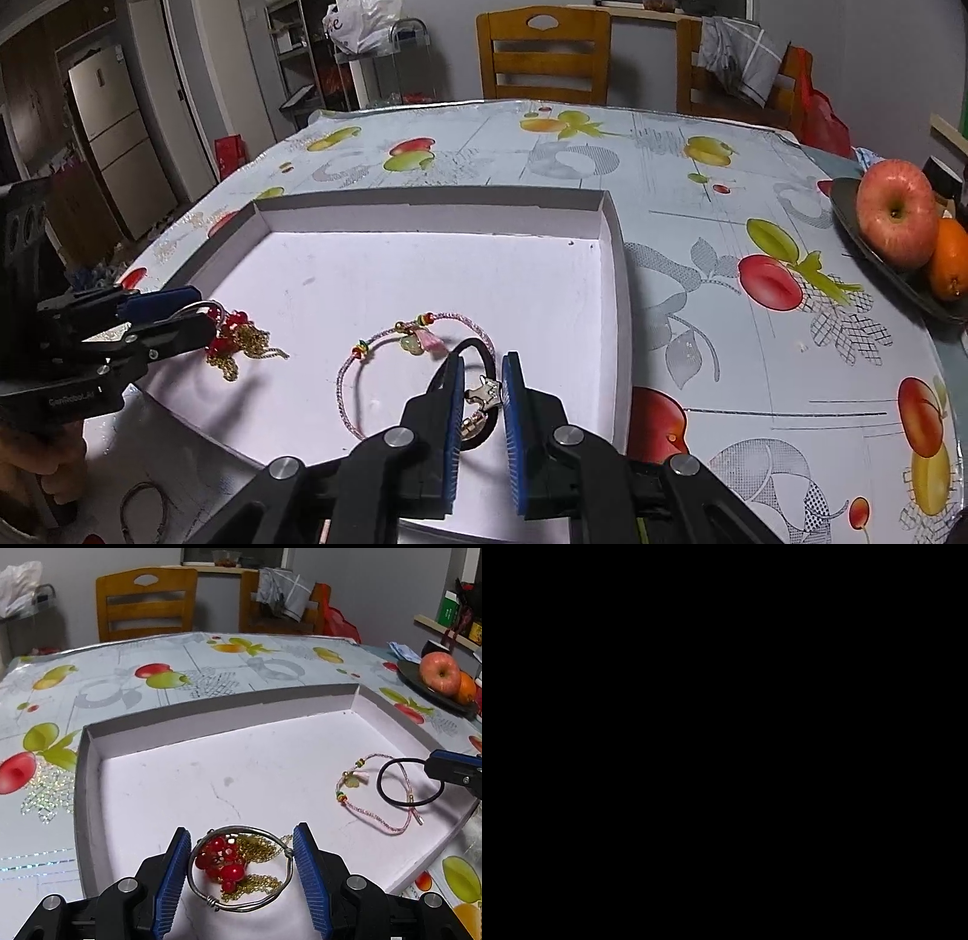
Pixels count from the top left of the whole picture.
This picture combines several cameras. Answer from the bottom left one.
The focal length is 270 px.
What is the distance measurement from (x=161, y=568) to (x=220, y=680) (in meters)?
0.877

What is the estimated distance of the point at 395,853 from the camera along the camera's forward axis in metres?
0.158

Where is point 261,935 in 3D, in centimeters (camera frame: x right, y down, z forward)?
(1.1, 9.8, 11.2)

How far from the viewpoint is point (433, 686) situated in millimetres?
387

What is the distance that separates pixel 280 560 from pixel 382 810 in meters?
1.424

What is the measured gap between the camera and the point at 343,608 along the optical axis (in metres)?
1.301

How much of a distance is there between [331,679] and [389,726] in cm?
15.7

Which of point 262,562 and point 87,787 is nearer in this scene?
point 87,787

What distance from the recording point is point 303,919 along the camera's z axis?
12.0cm

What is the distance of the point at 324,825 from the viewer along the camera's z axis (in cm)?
17.5

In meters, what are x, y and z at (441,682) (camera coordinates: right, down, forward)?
(0.354, -0.119, 0.372)

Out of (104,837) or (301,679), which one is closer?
(104,837)

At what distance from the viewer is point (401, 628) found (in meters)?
0.979

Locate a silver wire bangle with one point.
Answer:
[200, 893]

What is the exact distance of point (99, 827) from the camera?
147 mm

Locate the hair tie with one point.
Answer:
(390, 795)

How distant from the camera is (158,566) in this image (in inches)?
37.69

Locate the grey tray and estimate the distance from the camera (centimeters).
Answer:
(222, 716), 23.7 centimeters

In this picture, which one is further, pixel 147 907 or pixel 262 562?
pixel 262 562

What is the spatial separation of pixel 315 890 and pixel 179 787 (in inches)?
5.25
